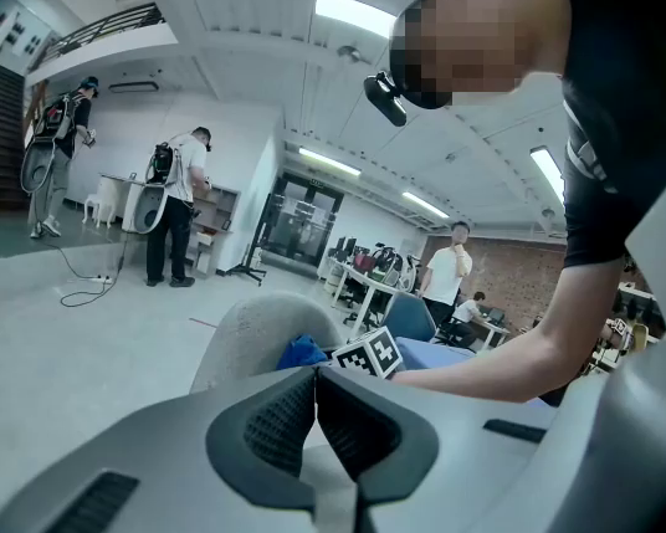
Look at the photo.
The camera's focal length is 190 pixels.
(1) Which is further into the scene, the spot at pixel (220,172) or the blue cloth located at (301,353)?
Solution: spot at pixel (220,172)
